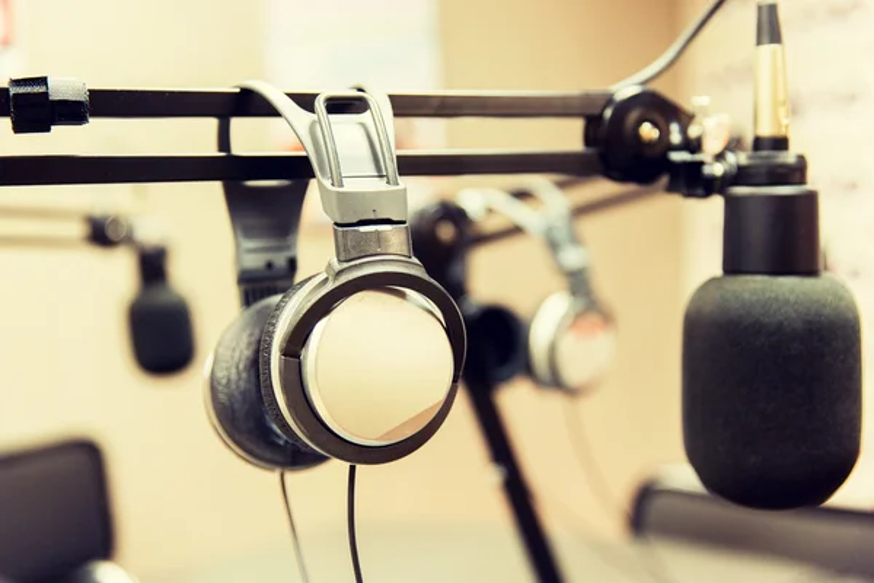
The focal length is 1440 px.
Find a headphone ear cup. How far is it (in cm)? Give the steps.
Location: (248, 398)
Opposite edges: (232, 322), (268, 468)
Span in pixels = √((268 − 232)² + (468 − 322)²) = 150 px
Physical span ≈ 8.6 cm
Distance = focal length × physical span / span in pixels = 1440 × 8.6 / 150 = 82.6 cm
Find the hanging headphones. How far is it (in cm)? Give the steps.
Location: (341, 315)
Opposite edges: (327, 458), (344, 94)
Span in pixels = √((344 − 327)² + (458 − 94)²) = 364 px
Physical span ≈ 18.2 cm
Distance = focal length × physical span / span in pixels = 1440 × 18.2 / 364 = 72.0 cm
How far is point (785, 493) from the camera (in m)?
0.82
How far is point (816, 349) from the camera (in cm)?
81.7
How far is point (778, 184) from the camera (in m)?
0.84
